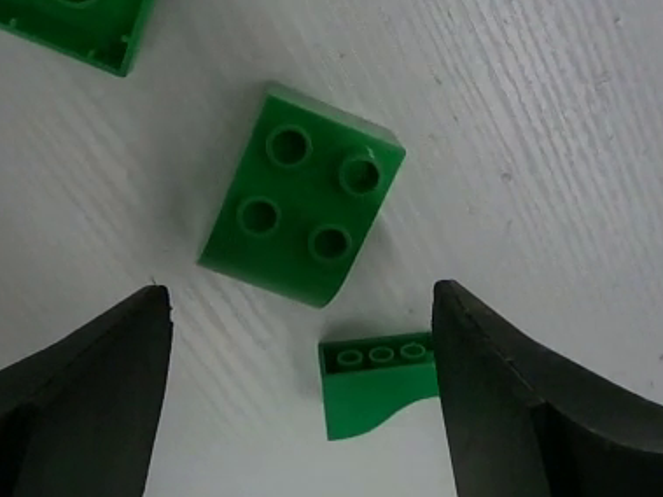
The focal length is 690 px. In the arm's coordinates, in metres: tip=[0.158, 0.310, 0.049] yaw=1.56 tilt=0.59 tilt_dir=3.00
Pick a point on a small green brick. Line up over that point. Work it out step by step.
Small green brick: pixel (315, 172)
Going straight down, the gripper lands at: (299, 287)
Gap right in the image ≈ 0.004 m
Gap up in the image ≈ 0.027 m
Image right, in the arm's axes = (cos(yaw), sin(yaw)) = (cos(1.56), sin(1.56)) = (0.011, 1.000)
Image up, in the arm's axes = (-sin(yaw), cos(yaw)) = (-1.000, 0.011)
Move = gap right × image right + gap up × image up = 0.004 × (0.011, 1.000) + 0.027 × (-1.000, 0.011) = (-0.027, 0.004) m
Target = tip + move = (0.158, 0.310) + (-0.027, 0.004) = (0.131, 0.314) m
Distance to move = √((-0.027)² + 0.004²) = 0.027 m
Lined up before moving (within 0.02 m)? 0.027 ≥ 0.02, so no
